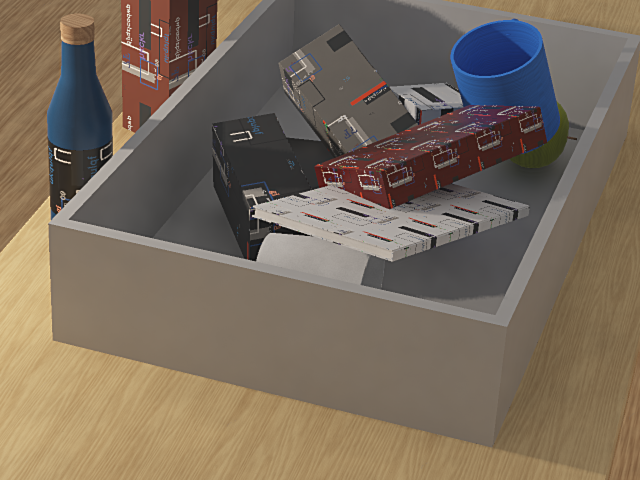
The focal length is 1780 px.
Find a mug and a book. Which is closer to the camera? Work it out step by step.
Mug: pixel (501, 57), depth ≈ 181.1 cm
Book: pixel (394, 224), depth ≈ 151.9 cm
Compare the depths: 151.9 < 181.1
Closer to the camera: book
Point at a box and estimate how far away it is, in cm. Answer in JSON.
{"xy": [254, 176], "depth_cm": 165.8}
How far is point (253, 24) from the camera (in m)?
1.878
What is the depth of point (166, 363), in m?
1.540
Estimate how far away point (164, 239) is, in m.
1.719
